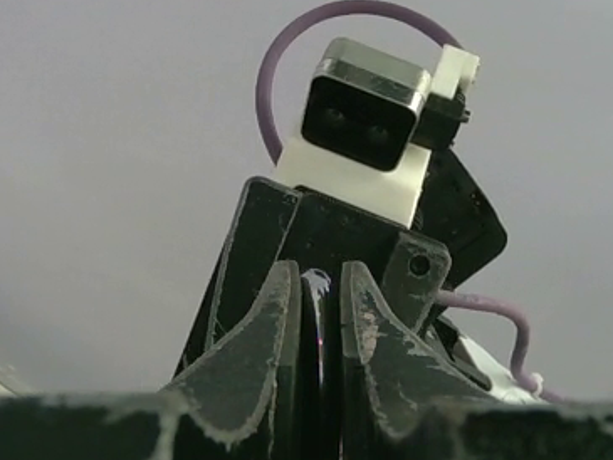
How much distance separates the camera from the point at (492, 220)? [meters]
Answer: Roughly 0.328 m.
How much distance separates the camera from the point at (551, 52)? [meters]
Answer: Roughly 0.666 m.
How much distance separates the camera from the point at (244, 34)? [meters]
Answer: Roughly 0.685 m.
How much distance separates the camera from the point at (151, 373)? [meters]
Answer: Roughly 0.806 m.
